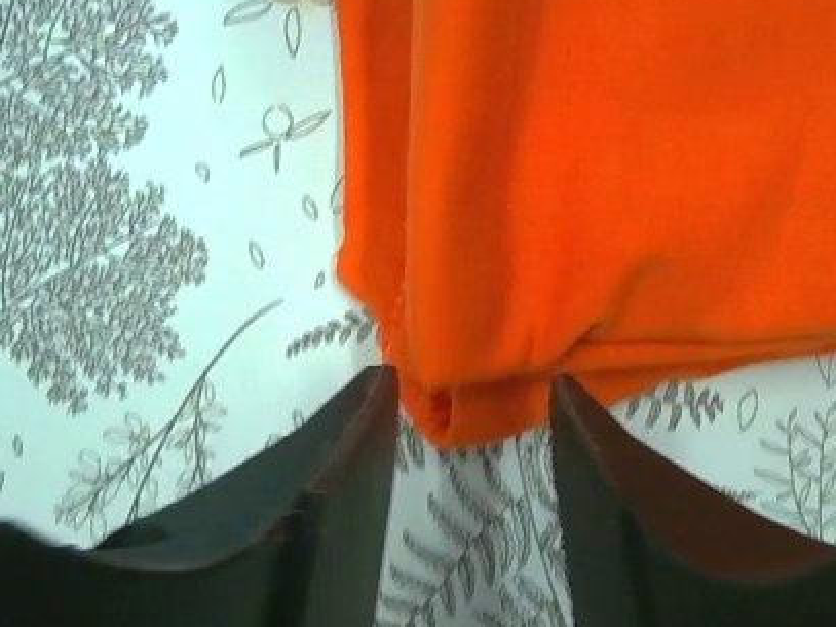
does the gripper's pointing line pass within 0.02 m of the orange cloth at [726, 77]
no
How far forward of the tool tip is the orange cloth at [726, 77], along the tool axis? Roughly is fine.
0.06 m
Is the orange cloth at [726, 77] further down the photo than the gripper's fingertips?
no
